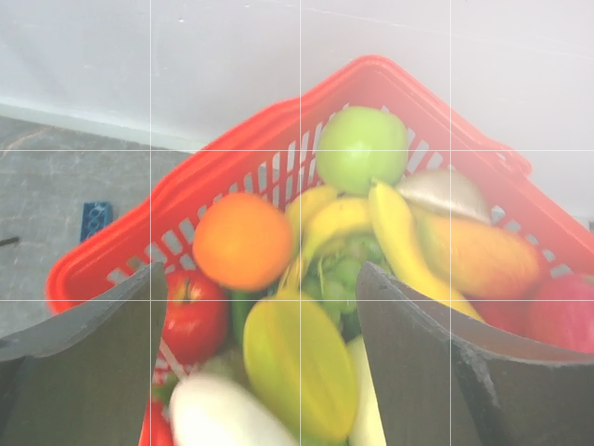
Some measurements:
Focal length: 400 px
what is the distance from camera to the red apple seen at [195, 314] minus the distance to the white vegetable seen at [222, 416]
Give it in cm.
approximately 8.8 cm
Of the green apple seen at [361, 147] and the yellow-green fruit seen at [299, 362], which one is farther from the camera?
the green apple
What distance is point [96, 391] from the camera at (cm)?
approximately 8.3 cm
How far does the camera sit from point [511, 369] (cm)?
approximately 5.8 cm
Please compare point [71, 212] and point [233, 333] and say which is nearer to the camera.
point [233, 333]
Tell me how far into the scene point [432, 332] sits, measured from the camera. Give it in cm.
approximately 8.5 cm
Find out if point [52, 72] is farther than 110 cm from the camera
no
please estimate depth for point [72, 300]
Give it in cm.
approximately 24.5 cm
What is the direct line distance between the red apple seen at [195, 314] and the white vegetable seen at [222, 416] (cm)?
approximately 10.3 cm
